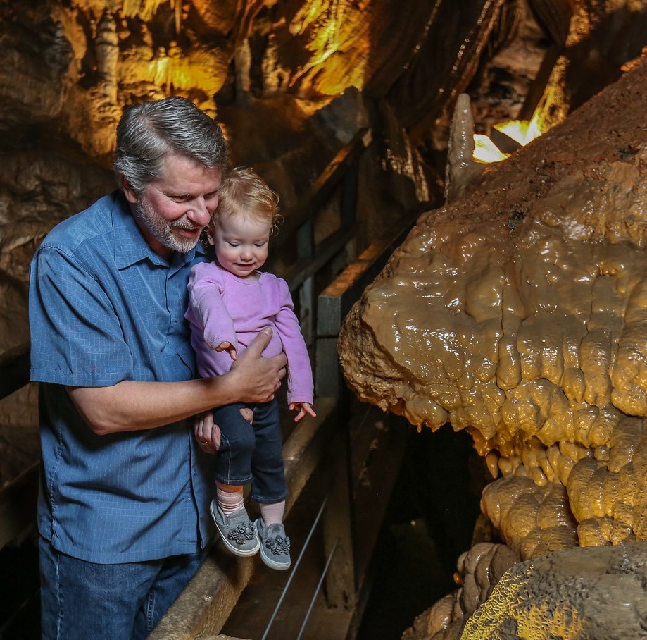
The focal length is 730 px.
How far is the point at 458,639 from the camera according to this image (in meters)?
2.15

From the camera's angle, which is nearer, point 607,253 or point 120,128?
point 120,128

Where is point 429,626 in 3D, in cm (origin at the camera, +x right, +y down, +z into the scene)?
(36, 105, 251)

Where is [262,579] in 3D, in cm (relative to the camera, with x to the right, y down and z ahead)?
(-36, 152, 429)

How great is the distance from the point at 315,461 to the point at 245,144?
3.95 metres

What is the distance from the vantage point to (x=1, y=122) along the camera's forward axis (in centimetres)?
462

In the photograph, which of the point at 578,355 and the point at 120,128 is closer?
the point at 120,128

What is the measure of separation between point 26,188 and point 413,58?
4.25 m

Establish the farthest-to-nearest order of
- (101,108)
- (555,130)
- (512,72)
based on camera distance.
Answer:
(512,72) → (101,108) → (555,130)

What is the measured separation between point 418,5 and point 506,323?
18.3 ft

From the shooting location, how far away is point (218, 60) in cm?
611

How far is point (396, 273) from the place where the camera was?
241 cm

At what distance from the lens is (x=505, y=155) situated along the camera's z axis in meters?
3.97

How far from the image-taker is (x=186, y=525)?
6.68ft

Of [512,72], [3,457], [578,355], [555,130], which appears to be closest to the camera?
[578,355]

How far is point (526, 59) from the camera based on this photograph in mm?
8211

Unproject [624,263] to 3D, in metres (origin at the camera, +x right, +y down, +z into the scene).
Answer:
(0.91, -0.17, 2.21)

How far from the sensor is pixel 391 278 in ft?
7.86

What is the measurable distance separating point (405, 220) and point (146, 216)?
3.34 meters

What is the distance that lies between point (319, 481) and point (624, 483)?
314 cm

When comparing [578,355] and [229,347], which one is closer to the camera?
[229,347]

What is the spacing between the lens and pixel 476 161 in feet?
11.0

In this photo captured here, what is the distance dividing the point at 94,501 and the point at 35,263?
2.06 feet
